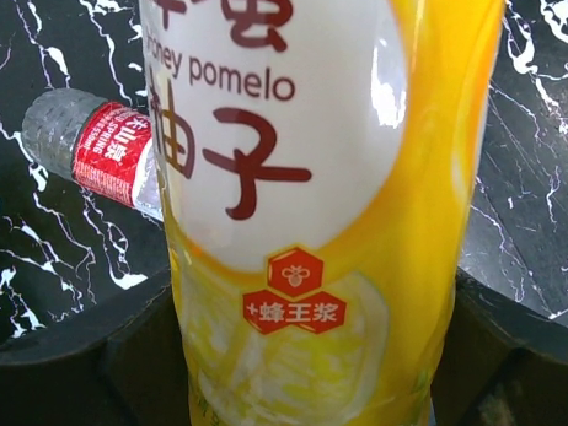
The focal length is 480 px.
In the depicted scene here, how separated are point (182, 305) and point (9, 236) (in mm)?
363

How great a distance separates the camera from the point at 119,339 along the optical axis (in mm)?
80

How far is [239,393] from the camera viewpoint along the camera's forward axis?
91mm

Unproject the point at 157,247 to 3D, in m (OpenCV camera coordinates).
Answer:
(-0.097, 0.026, 0.381)

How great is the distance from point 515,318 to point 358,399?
32 millimetres

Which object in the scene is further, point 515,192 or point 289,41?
point 515,192

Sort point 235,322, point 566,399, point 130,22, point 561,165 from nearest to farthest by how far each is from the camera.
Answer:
1. point 566,399
2. point 235,322
3. point 561,165
4. point 130,22

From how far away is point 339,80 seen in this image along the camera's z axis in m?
0.06

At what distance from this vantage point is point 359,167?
6.7cm

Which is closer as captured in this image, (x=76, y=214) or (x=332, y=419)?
(x=332, y=419)

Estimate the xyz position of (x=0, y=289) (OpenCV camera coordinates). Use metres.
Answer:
(-0.223, 0.060, 0.397)

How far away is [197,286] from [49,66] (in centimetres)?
37.8

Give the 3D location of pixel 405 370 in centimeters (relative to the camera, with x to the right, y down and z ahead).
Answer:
(2.3, 3.0, 9.1)

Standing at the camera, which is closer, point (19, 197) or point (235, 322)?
point (235, 322)

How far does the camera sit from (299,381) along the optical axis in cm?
8.5

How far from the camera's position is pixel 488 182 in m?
0.35

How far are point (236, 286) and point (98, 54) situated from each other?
367 millimetres

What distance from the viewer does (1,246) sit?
15.62 inches

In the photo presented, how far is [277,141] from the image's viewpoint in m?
0.07

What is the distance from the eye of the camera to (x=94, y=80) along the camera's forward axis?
0.39 meters

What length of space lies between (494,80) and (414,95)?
33.2 centimetres

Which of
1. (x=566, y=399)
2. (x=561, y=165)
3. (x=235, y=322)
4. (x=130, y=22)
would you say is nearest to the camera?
(x=566, y=399)

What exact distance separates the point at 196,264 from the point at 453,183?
0.04m
